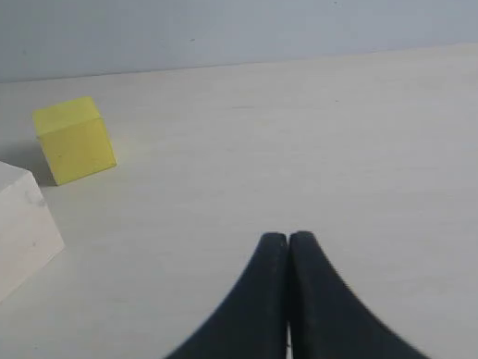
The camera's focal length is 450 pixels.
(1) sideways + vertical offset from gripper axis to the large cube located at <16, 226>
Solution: 20.0 cm left, 10.8 cm down
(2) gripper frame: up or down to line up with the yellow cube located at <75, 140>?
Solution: down
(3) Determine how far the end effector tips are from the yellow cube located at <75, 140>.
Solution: roughly 39.3 cm
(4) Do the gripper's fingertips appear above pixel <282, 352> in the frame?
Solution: yep
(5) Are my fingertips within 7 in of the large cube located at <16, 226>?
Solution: nope
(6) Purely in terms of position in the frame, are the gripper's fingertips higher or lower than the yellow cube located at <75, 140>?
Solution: lower
